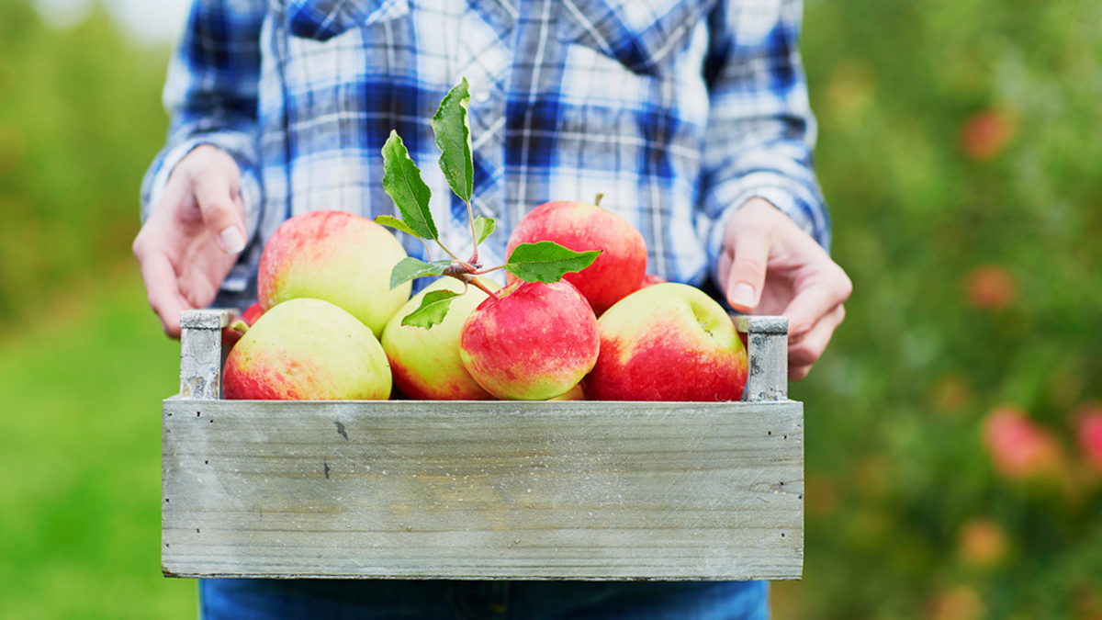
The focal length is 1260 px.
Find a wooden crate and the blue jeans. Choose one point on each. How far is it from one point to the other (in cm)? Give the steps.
Wooden crate: pixel (483, 483), depth ≈ 59.2 cm
Blue jeans: pixel (477, 602), depth ≈ 74.4 cm
Offset in the image plane ≈ 9.1 cm
Depth offset = 74.4 - 59.2 = 15.2 cm
Distance = √(offset in the image plane² + depth offset²) = √(9.1² + 15.2²) = 17.7 cm
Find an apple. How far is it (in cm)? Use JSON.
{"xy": [307, 357], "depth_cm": 62.1}
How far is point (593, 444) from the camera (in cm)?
59.1
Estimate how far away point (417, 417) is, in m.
0.59
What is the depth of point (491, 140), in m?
0.79
